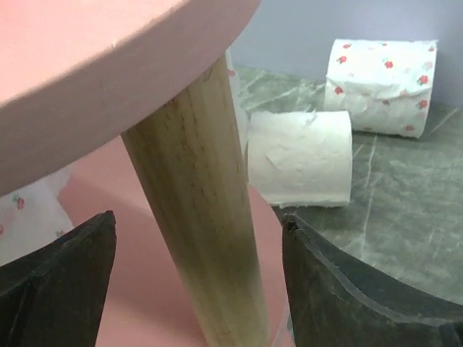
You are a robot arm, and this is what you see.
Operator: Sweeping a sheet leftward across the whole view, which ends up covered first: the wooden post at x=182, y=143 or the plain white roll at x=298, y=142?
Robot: the plain white roll
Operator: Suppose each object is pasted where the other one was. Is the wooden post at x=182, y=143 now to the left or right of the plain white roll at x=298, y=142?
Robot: right
